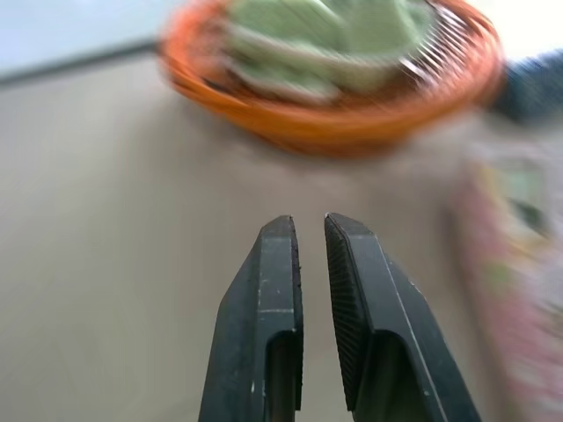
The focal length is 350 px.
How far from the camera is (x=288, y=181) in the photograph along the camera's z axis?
230mm

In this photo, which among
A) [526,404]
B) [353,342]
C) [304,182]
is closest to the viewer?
[353,342]

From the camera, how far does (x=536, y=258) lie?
19.1 cm

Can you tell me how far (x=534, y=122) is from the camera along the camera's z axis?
0.849 ft

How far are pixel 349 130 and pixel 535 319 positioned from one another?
14.1cm

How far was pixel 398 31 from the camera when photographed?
0.26 metres

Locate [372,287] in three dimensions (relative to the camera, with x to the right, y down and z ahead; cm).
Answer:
(1.7, 1.4, 6.6)

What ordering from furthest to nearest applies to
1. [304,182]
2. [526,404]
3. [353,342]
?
[304,182]
[526,404]
[353,342]

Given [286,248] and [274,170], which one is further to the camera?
[274,170]

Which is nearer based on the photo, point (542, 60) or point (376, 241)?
point (376, 241)

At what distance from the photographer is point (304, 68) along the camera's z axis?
25.0 cm

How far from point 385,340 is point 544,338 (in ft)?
0.51

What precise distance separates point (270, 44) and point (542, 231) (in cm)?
21.5

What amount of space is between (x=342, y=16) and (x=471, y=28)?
0.352 feet

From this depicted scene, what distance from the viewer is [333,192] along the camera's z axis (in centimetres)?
22.3

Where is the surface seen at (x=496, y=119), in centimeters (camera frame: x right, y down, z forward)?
(16.4, -7.1, 26.2)

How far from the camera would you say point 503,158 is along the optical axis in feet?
0.78

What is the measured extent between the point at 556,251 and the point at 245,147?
0.660ft

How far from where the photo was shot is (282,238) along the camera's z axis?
78mm

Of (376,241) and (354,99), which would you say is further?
(354,99)

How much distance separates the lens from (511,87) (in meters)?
0.26

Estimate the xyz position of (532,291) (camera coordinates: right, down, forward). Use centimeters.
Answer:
(13.1, 4.1, 17.9)

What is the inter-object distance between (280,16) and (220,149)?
0.374ft
